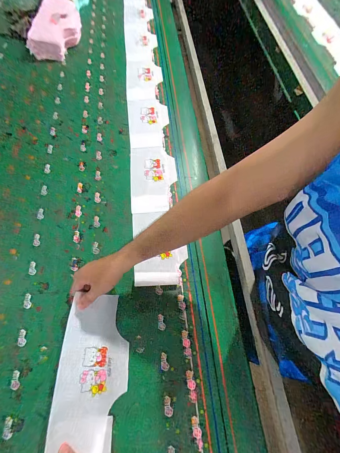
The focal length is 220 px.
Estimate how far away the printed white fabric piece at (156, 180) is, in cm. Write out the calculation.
Endpoints: (153, 147), (153, 212)
True span ~ 19.1 cm
Span in the image = 212 - 147 = 65 px
Distance from the camera = focal length * true span / span in the image = 220 * 19.1 / 65 = 64.6 cm
